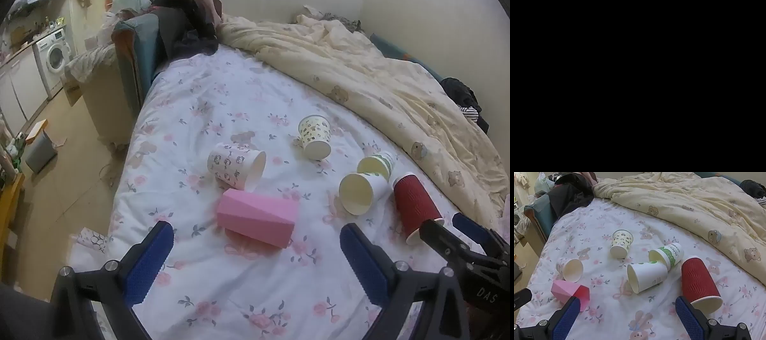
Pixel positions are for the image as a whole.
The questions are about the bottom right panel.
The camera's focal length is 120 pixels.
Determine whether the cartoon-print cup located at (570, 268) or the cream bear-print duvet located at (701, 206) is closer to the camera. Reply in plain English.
Between the cartoon-print cup located at (570, 268) and the cream bear-print duvet located at (701, 206), the lens is nearest to the cartoon-print cup.
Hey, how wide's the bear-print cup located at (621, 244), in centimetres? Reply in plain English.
Edge to edge, the bear-print cup located at (621, 244) spans 5.8 centimeters.
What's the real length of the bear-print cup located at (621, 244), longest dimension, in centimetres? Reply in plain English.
The estimated length of the bear-print cup located at (621, 244) is 9.3 centimeters.
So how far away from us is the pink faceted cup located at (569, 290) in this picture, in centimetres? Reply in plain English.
The distance from the camera to the pink faceted cup located at (569, 290) is 24.8 centimeters.
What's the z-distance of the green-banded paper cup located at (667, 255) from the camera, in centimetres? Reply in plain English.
The estimated depth of the green-banded paper cup located at (667, 255) from the camera is 28.7 centimeters.
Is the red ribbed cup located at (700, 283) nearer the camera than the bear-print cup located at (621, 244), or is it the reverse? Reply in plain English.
Between the red ribbed cup located at (700, 283) and the bear-print cup located at (621, 244), the one more in the foreground is the red ribbed cup.
